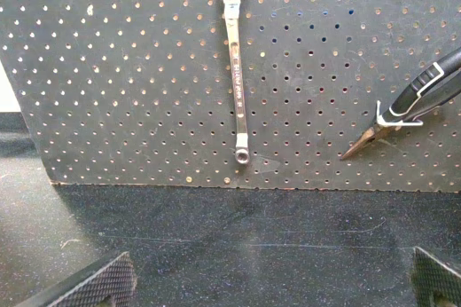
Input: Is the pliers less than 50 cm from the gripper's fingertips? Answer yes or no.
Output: Yes
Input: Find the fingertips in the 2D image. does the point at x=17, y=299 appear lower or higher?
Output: Lower
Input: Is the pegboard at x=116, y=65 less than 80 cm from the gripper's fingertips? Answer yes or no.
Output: Yes
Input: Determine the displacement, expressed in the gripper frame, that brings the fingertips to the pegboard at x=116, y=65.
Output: 18.9 cm to the left, 2.5 cm up, 26.3 cm forward
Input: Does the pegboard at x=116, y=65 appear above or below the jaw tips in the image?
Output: Above
